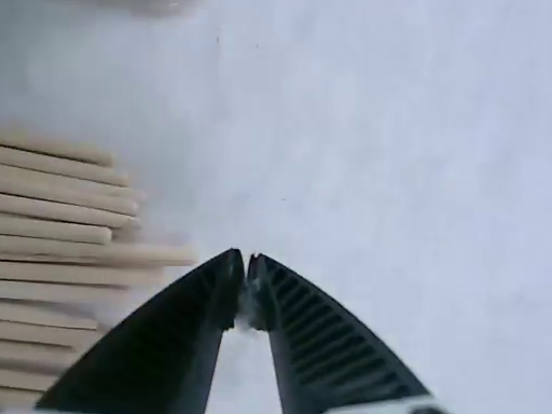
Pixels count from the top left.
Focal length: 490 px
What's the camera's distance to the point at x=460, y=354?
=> about 213 mm
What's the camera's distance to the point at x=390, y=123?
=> about 217 mm
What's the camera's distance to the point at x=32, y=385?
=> about 167 mm
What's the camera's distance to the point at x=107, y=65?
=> about 191 mm
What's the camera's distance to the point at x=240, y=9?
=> about 207 mm
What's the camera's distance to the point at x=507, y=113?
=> about 232 mm
